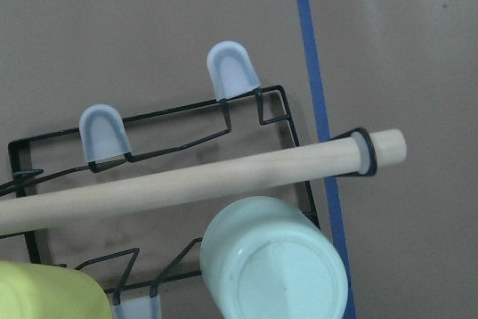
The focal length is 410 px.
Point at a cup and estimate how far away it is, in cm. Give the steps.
Pixel: (275, 278)
Opposite edges: (219, 308), (329, 242)
Size in pixels = √((329 − 219)² + (308 − 242)²) = 128 px
Real size ≈ 5.7 cm
Distance = focal length × real size ÷ size in pixels = 410 × 5.7 ÷ 128 = 18.3 cm
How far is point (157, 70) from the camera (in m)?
0.351
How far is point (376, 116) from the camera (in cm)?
34.4
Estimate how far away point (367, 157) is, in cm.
16.1
